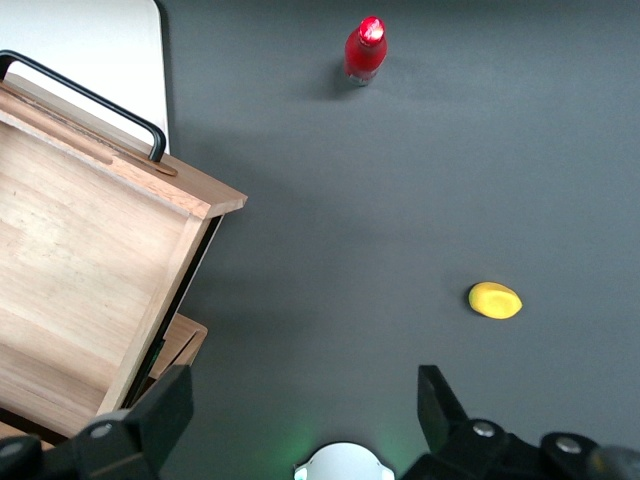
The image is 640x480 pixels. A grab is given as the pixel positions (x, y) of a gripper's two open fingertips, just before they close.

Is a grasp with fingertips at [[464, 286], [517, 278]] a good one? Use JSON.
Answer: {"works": false, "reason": "slips"}

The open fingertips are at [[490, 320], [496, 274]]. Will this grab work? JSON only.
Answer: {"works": true}

